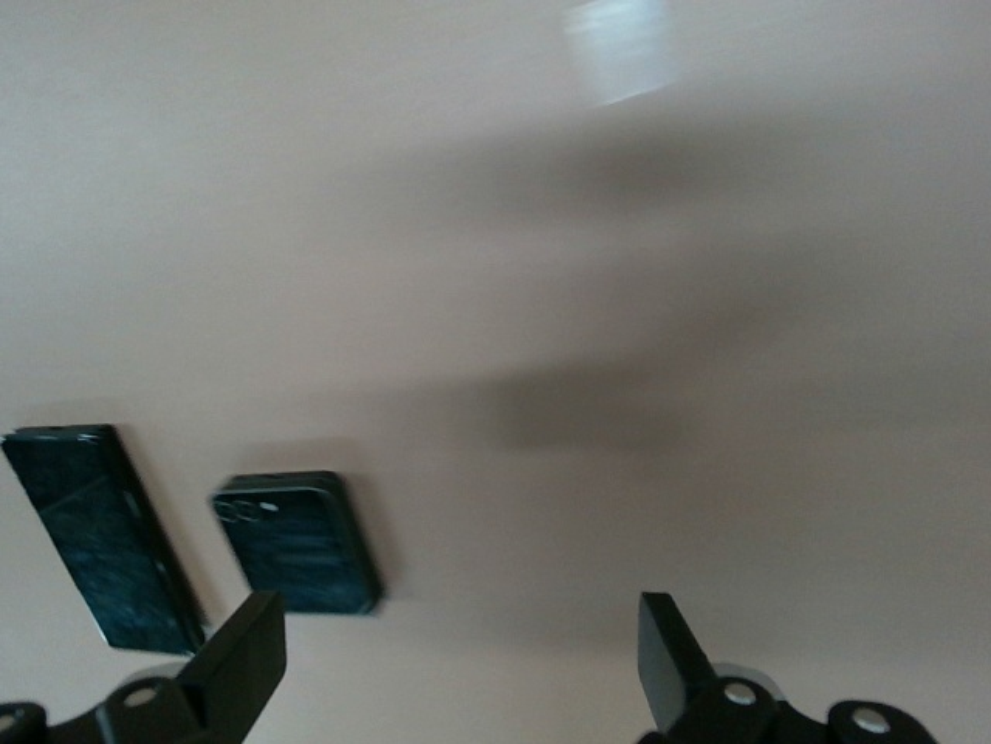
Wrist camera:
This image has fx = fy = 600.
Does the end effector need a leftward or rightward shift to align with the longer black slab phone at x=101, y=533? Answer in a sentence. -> With respect to the fingers, the longer black slab phone at x=101, y=533 is located on the left.
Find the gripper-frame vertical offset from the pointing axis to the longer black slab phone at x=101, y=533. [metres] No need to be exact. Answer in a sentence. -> The up/down move of the end effector in its own frame that lines it up with the longer black slab phone at x=101, y=533 is 0.04m down.
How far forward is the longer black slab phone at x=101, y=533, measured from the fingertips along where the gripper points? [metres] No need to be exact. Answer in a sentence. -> Ignoring sideways offset, the longer black slab phone at x=101, y=533 is ahead of the fingertips along the tool axis by 0.17m.
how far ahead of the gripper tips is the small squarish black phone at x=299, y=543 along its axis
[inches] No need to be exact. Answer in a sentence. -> The remaining forward travel before the fingers are even with the small squarish black phone at x=299, y=543 is 5in.
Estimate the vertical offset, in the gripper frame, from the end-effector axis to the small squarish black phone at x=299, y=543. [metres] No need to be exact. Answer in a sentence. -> For the arm to point straight at the small squarish black phone at x=299, y=543, its up/down shift in the gripper's own frame is 0.03m down.
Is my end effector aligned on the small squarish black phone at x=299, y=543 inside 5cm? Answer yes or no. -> No.
